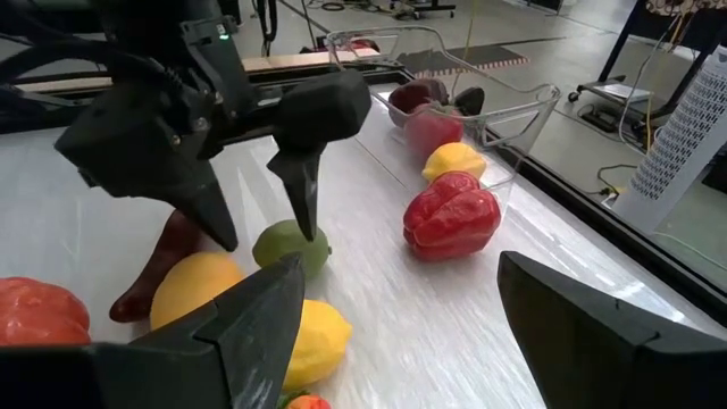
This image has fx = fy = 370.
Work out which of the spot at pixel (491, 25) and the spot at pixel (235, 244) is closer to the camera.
The spot at pixel (235, 244)
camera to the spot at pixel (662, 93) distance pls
283.8 centimetres
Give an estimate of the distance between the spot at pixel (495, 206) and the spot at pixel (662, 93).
346.3 centimetres
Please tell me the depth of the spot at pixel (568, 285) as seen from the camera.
8.1 centimetres
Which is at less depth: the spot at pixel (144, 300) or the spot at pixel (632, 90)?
The spot at pixel (144, 300)
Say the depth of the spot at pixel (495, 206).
30.2 centimetres
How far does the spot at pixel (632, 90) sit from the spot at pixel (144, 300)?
359.5 centimetres
